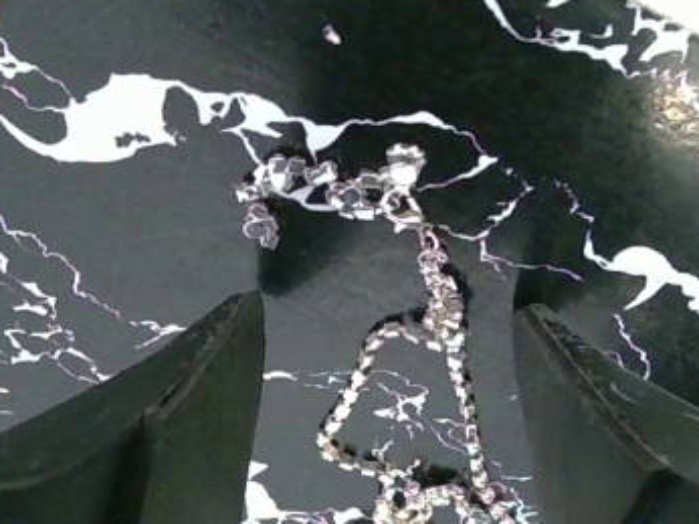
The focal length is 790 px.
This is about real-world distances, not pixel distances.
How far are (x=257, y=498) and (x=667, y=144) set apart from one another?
0.409ft

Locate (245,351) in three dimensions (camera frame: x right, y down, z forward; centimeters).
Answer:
(-1.6, 1.4, 12.7)

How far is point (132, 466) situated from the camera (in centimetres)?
7.4

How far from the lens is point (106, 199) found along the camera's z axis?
15.3 cm

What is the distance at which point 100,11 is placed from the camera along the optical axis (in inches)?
5.22

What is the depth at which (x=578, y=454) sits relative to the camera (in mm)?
94

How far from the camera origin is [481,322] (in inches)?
6.04

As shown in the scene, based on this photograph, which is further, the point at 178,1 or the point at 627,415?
the point at 178,1

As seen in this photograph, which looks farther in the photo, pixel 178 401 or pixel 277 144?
pixel 277 144

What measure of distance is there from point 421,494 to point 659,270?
0.243 feet

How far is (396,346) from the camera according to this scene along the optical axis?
0.160 m

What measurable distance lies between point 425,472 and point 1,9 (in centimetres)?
12.6

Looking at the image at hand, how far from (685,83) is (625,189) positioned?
0.021m

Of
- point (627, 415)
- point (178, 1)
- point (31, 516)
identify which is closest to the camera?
point (31, 516)

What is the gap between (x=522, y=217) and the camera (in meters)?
0.139

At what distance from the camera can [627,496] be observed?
7.5cm

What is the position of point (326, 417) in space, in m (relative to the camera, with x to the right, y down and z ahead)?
(-0.005, 0.033, 0.174)

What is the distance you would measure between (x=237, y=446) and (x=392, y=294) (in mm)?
46

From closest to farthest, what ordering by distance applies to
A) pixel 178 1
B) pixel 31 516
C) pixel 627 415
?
pixel 31 516 → pixel 627 415 → pixel 178 1

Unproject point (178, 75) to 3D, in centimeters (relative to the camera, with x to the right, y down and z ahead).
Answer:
(-2.9, -3.2, 13.7)

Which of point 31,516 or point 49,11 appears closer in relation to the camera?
point 31,516

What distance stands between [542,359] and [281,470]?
8.8 centimetres

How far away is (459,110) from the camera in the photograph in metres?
0.130
